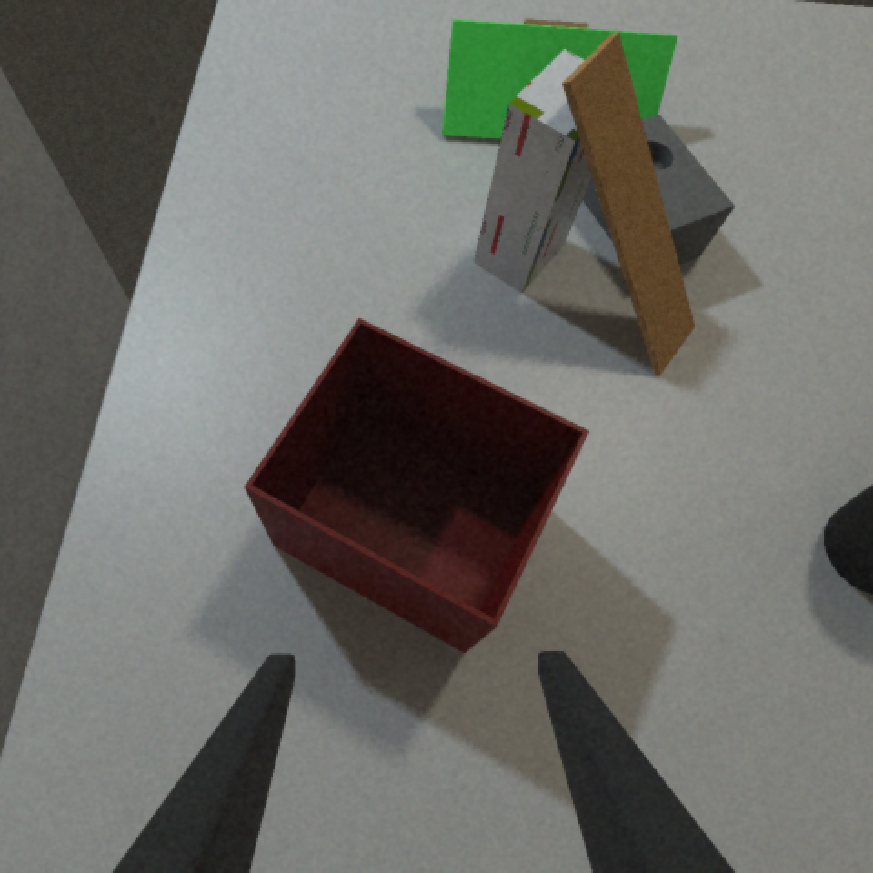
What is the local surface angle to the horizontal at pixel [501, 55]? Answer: 58°
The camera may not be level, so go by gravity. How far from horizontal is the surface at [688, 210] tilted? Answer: 1°
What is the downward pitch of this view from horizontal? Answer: 66°
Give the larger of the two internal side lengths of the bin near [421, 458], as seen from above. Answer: 125 millimeters
